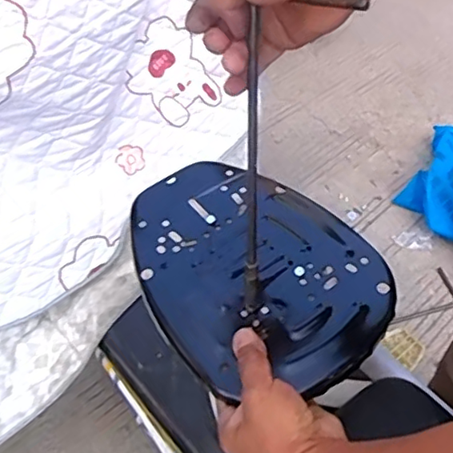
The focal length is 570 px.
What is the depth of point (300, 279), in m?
0.578
